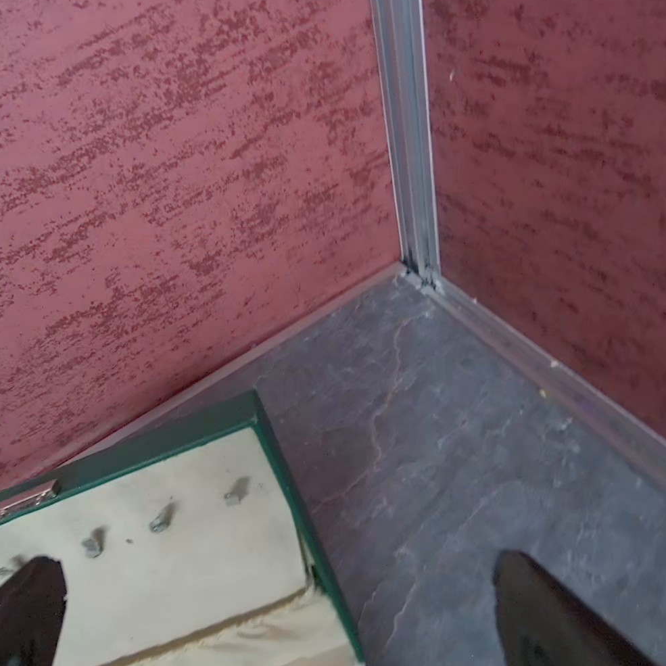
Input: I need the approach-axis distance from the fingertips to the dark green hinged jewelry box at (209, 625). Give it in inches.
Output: 3.9 inches
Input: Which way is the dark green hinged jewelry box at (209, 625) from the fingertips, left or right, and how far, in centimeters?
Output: Left 3.7 centimeters
